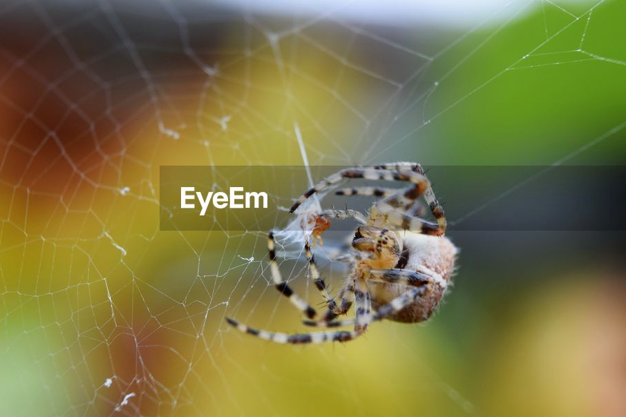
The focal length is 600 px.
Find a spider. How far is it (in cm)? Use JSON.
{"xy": [374, 258], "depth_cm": 6.5}
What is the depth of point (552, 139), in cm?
8.0
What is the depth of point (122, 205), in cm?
7.8
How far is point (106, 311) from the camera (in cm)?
6.5
